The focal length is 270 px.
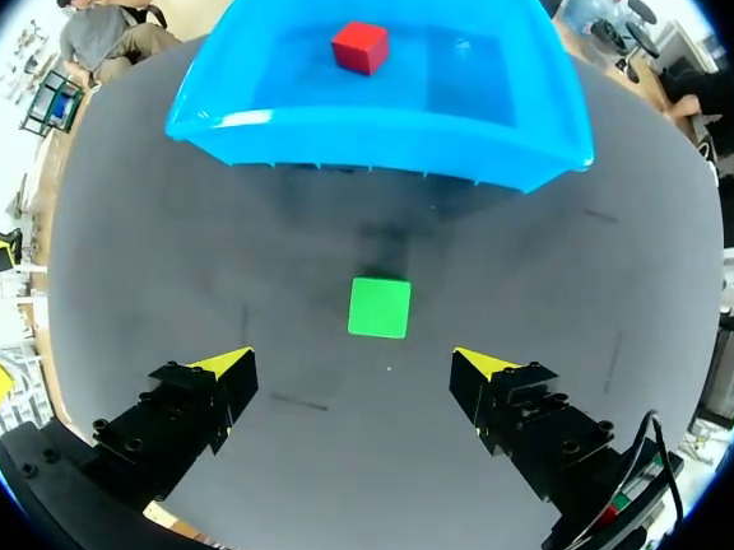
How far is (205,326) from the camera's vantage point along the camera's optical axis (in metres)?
0.176

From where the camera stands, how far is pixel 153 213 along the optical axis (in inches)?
7.14

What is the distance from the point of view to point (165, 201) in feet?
0.591

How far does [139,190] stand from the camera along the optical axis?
18.4 cm

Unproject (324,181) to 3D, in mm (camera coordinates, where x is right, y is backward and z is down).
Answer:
(-28, -167, -61)

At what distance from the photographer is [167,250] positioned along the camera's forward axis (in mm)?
179

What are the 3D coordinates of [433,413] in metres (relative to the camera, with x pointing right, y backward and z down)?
(0.045, -0.162, 0.094)

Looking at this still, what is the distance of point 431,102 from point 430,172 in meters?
0.056

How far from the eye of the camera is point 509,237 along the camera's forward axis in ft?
0.513

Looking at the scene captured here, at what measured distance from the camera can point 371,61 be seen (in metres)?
0.144

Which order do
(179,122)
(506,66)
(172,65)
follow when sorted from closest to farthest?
(179,122)
(506,66)
(172,65)

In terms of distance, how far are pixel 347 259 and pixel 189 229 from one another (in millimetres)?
130

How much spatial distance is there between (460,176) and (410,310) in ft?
0.290

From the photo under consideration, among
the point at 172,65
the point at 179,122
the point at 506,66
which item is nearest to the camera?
the point at 179,122

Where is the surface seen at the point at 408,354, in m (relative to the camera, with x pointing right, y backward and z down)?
(0.026, -0.163, 0.050)

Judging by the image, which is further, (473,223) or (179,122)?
(473,223)

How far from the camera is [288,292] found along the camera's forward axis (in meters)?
0.170

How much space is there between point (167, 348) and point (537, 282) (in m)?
0.292

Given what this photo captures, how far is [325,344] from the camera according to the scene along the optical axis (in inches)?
6.61

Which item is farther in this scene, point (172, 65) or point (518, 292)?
point (172, 65)

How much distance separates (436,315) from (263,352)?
0.387ft

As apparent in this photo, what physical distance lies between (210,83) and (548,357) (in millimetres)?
295

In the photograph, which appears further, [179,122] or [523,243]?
[523,243]
